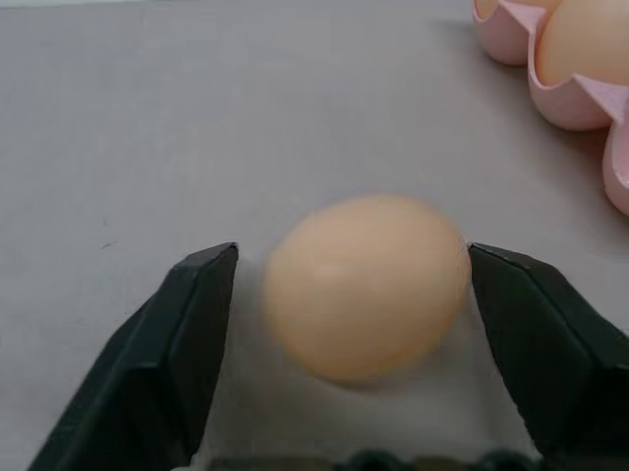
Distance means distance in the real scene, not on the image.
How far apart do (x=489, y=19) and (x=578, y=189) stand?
7.8cm

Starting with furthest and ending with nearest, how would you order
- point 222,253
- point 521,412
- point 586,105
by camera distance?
point 586,105 > point 222,253 > point 521,412

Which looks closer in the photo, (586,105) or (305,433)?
(305,433)

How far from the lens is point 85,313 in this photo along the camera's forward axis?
0.10m

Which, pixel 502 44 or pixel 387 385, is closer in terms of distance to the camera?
pixel 387 385

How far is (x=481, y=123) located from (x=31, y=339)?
0.16 meters

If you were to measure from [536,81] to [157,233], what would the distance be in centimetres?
13.9

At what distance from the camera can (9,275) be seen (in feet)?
0.34

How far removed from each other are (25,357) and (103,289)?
2.3 cm

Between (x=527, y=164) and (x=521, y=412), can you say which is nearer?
(x=521, y=412)

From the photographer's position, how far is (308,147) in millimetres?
139

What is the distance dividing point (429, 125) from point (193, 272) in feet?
0.37

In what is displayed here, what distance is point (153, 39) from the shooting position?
0.17 metres

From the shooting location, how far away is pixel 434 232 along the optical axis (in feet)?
0.28

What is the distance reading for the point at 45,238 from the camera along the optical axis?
11.2 centimetres

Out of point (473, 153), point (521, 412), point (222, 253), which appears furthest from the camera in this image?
point (473, 153)

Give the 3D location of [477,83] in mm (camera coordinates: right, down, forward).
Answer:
(70, -67, 167)

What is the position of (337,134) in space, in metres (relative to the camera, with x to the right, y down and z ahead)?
(0.008, -0.038, 0.143)

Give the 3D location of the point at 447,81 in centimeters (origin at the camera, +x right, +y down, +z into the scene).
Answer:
(5.7, -6.8, 16.7)

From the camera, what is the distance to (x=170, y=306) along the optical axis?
0.222 ft

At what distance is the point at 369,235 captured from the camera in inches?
3.20

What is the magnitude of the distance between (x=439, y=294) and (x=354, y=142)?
7.8cm

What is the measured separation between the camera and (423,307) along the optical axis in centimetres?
7.8
